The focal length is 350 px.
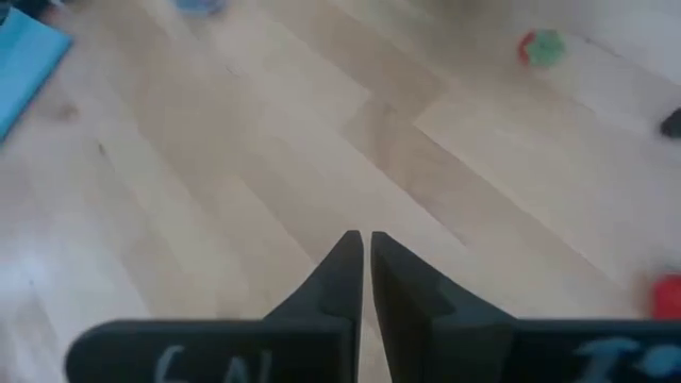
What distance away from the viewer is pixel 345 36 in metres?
0.35

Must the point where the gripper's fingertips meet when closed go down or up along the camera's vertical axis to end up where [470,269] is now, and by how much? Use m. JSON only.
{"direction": "down", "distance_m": 0.040}

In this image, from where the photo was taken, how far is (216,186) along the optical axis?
338 millimetres

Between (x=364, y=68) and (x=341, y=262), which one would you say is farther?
(x=364, y=68)

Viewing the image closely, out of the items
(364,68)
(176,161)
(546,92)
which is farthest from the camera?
(176,161)

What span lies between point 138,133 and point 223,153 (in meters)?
0.12

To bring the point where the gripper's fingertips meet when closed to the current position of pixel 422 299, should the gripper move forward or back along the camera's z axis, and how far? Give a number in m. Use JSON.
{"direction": "back", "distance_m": 0.041}

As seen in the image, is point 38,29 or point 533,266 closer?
point 533,266

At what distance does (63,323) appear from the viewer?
343 mm

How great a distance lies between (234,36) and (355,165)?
220 mm

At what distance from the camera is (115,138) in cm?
39.8

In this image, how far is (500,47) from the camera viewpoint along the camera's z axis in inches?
11.67

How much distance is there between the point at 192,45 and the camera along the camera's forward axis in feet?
1.33

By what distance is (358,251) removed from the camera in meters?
0.09

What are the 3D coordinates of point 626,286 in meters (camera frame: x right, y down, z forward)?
(0.187, 0.063, 0.223)

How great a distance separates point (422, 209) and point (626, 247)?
136mm

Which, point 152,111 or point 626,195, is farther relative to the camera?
point 152,111

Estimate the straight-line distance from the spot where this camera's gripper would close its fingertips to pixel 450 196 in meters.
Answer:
0.18

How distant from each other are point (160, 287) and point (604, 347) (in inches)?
14.09

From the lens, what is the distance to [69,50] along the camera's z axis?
47.3 centimetres

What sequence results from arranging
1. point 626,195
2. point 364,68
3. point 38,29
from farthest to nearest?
point 38,29 > point 364,68 > point 626,195

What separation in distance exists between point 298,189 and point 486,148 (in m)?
0.16

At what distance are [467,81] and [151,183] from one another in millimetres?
327

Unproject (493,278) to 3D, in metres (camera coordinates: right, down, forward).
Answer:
(0.110, 0.063, 0.247)

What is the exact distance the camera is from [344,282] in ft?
0.23

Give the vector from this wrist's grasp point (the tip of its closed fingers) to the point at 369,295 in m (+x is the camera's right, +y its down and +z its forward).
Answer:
(0.013, 0.063, 0.158)

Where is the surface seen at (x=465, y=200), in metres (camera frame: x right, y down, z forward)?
(0.098, 0.008, 0.268)
